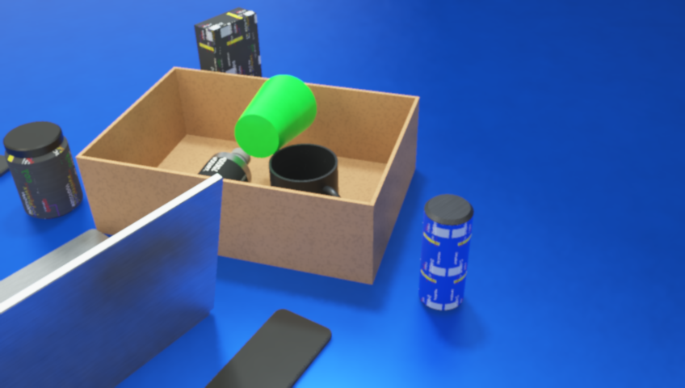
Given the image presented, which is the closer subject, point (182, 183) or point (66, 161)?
point (182, 183)

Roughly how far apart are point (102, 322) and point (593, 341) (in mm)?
512

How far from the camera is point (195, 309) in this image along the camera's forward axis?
2.500 feet

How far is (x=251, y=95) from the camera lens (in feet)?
3.42

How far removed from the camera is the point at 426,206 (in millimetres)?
744

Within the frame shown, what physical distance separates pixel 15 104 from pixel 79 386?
72.8 centimetres

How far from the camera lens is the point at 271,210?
81.4 cm

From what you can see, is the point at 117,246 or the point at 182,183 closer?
the point at 117,246

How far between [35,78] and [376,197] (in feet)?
2.75

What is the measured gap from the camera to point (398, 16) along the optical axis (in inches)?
59.59

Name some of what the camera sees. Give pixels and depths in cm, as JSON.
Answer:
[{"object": "jar", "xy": [43, 169], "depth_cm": 90.1}, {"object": "can", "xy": [445, 251], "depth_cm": 74.3}]

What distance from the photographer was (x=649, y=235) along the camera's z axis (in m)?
0.90

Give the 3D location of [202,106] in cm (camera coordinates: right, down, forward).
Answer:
(-21.9, -13.7, 107.9)

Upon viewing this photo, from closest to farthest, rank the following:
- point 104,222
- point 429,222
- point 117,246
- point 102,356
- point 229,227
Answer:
point 117,246, point 102,356, point 429,222, point 229,227, point 104,222

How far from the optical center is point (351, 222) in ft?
2.59

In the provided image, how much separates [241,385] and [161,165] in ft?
1.48

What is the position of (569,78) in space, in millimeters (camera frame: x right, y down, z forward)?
(415, -210, 1263)

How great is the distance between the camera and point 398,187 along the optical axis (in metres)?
0.91
